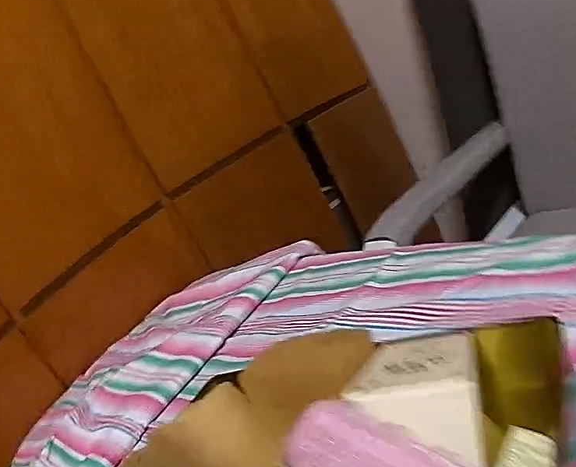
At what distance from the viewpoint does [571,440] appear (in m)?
0.19

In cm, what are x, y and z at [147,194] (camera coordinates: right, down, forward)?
(-28.2, -8.6, 94.3)

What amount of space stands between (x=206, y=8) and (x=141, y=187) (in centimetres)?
47.4

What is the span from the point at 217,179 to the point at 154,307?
30.8 centimetres

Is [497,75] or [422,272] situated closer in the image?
[422,272]

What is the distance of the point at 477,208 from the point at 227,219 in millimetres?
546

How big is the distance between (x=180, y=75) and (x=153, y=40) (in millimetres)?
104

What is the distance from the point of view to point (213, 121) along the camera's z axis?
1051 millimetres

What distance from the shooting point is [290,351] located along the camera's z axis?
0.895 ft

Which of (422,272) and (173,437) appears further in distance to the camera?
(422,272)

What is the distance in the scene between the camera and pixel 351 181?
1.28 m

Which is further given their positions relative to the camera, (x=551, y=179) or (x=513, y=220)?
(x=513, y=220)

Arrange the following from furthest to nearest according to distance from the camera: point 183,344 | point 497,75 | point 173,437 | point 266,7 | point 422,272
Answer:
point 266,7 > point 497,75 > point 183,344 > point 422,272 > point 173,437

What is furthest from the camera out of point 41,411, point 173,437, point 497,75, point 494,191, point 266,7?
point 266,7

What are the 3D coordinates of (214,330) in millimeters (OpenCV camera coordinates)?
(-88, 113, 561)

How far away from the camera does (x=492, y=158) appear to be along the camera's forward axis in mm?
851

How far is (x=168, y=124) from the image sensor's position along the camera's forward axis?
0.99m

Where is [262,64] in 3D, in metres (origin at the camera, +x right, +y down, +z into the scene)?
(-0.074, -0.423, 1.149)

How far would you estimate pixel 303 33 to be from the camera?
123.7cm

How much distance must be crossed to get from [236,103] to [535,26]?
0.66 meters

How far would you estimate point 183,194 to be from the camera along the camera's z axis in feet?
3.25

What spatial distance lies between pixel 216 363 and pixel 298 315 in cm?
10.8

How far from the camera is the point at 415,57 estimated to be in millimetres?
1261
